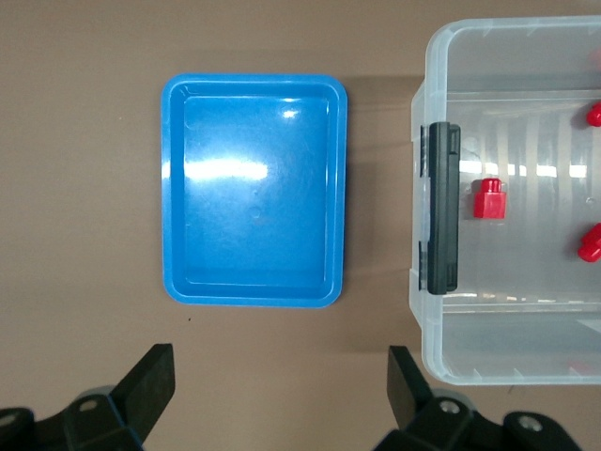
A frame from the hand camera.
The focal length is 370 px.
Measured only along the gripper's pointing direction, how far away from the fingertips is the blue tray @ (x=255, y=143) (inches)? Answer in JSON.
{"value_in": 15.5}
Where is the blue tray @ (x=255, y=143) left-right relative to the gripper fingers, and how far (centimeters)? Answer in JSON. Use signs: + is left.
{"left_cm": 6.1}
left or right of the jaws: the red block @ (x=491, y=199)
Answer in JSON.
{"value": "right"}
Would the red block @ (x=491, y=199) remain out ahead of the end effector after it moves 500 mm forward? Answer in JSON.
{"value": false}
